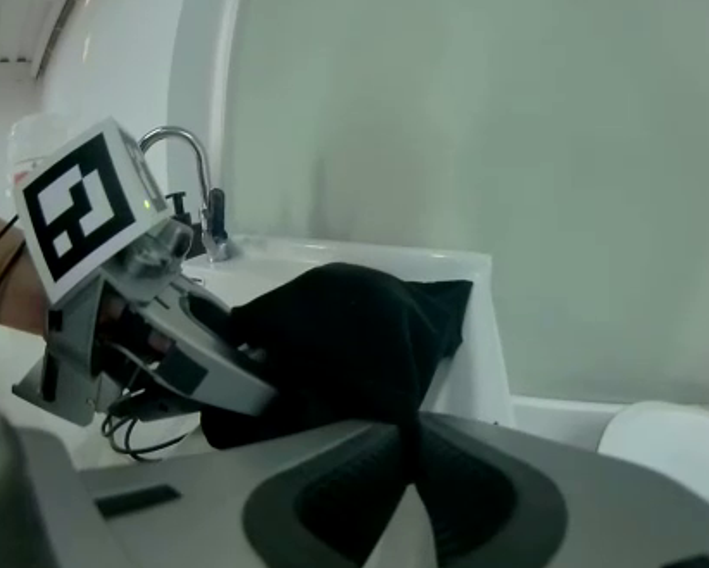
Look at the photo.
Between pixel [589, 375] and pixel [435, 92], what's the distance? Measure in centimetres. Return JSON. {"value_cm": 73.3}
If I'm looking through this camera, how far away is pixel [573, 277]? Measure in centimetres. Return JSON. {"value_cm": 41.5}
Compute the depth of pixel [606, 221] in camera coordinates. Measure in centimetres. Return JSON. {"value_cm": 35.5}
